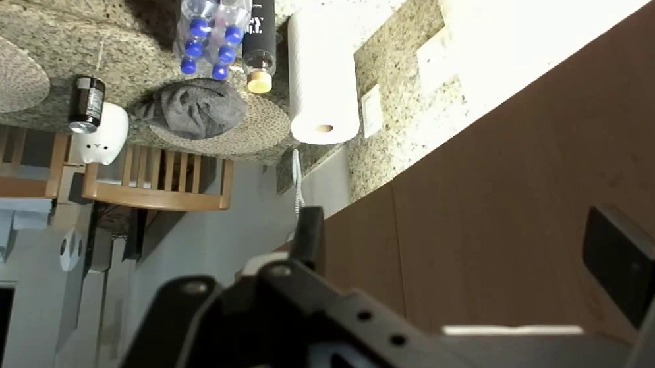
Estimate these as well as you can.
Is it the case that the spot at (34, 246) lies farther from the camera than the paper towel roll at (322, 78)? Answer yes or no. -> Yes
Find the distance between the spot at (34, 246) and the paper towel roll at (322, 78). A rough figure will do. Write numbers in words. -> Four hundred fourteen centimetres
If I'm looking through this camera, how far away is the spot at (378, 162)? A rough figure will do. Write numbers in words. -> One hundred fourteen centimetres
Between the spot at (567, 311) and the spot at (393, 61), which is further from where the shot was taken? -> The spot at (393, 61)
